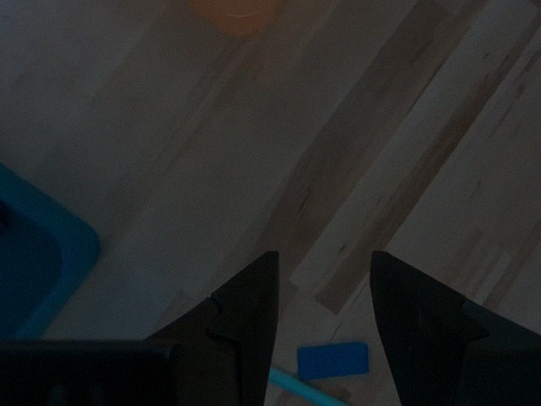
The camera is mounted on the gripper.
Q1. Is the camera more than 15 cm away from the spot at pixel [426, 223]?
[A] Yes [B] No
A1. [A]

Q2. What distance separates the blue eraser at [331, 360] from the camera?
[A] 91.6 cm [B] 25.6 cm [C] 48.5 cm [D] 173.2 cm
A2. [B]

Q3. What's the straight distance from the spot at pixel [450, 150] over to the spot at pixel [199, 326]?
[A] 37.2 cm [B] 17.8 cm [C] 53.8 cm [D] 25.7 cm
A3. [D]

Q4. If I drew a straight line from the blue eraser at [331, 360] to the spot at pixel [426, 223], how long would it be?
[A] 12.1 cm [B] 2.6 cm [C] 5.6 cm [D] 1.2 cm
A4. [A]

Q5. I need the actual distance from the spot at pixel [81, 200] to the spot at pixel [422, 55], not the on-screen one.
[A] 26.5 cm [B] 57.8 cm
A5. [A]

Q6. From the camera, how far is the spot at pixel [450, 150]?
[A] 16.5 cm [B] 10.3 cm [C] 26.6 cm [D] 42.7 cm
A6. [C]

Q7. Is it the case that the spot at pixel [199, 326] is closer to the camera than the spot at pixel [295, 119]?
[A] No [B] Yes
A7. [B]

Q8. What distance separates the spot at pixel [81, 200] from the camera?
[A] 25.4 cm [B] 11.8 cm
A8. [A]

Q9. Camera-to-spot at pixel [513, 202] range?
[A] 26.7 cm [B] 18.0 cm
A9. [A]

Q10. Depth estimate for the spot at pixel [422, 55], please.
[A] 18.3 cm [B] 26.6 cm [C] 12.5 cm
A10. [B]

